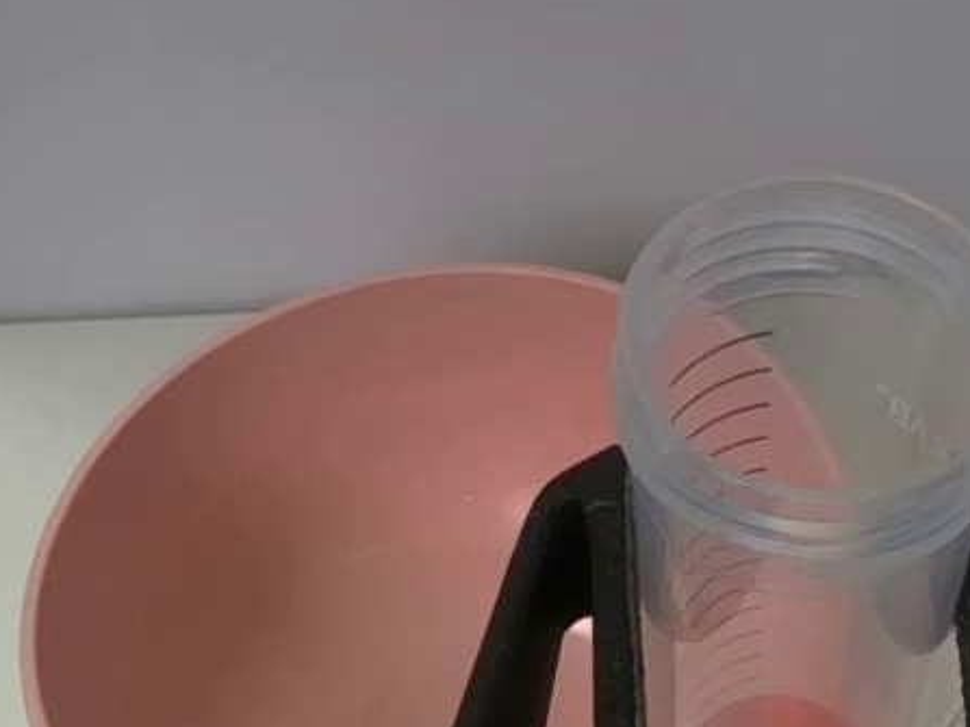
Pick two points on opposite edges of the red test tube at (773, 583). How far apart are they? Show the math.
Actual size ≈ 2.7 cm
Edges: (639, 572), (956, 599)
Size in pixels = √((956 − 639)² + (599 − 572)²) = 318 px
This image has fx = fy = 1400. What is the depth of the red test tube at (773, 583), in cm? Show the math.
Depth = focal length × actual size ÷ size in pixels = 1400 × 2.7 ÷ 318 = 11.9 cm
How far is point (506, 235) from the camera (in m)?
0.374
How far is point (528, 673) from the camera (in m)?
0.104
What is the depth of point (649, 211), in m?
0.370
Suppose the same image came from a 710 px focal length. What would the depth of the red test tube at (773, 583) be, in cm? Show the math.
Depth = focal length × actual size ÷ size in pixels = 710 × 2.7 ÷ 318 = 6.0 cm
